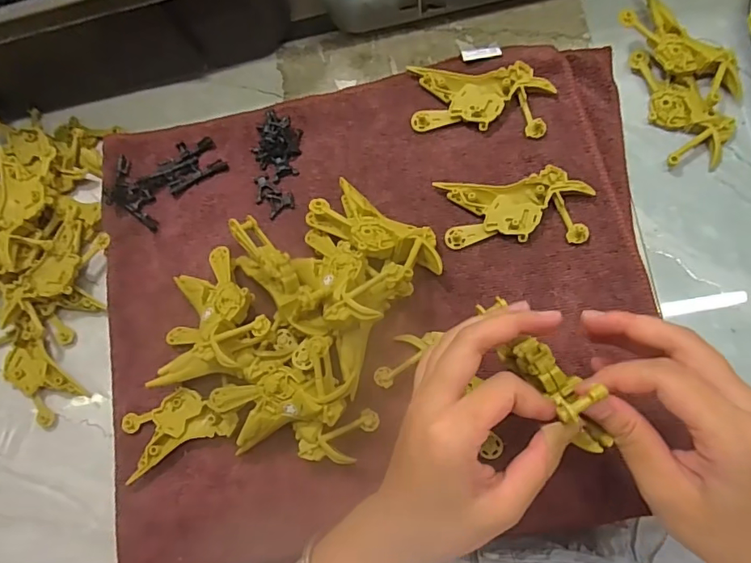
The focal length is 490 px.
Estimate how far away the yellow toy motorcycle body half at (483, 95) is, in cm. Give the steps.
Edge pixels: (418, 83), (557, 91)
Real span ≈ 10.3 cm
Apparent span = √((557 - 418)² + (91 - 83)²) = 139 px
Depth = focal length × real span / apparent span = 490 × 10.3 / 139 = 36.3 cm
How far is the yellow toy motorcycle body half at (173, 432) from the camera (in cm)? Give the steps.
Edge pixels: (126, 481), (235, 428)
Real span ≈ 8.8 cm
Apparent span = √((235 - 126)² + (481 - 428)²) = 121 px
Depth = focal length × real span / apparent span = 490 × 8.8 / 121 = 35.6 cm
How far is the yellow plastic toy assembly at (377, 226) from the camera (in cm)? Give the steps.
Edge pixels: (309, 203), (442, 268)
Real span ≈ 10.4 cm
Apparent span = √((442 - 309)² + (268 - 203)²) = 148 px
Depth = focal length × real span / apparent span = 490 × 10.4 / 148 = 34.4 cm
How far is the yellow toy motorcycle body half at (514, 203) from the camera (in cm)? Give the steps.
Edge pixels: (445, 197), (594, 190)
Real span ≈ 10.6 cm
Apparent span = √((594 - 445)² + (197 - 190)²) = 149 px
Depth = focal length × real span / apparent span = 490 × 10.6 / 149 = 34.9 cm
